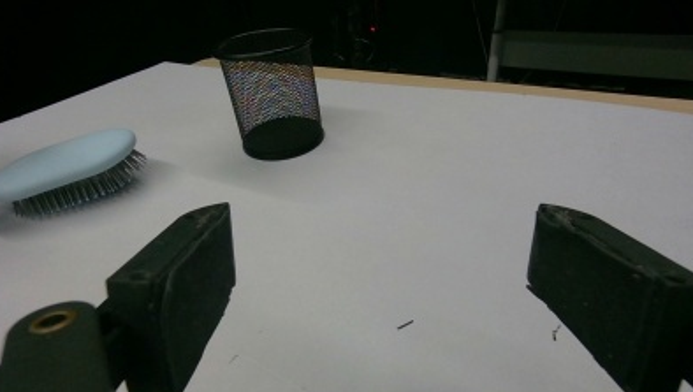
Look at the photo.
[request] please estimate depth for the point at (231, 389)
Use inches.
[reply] 7.3 inches.
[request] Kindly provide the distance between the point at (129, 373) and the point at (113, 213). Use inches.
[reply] 11.6 inches.
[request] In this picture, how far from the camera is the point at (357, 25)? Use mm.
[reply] 1847 millimeters.
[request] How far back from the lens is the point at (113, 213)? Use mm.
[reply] 315 millimeters.
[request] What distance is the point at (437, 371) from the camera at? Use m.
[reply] 0.182 meters.
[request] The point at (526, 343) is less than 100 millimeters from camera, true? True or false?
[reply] False.
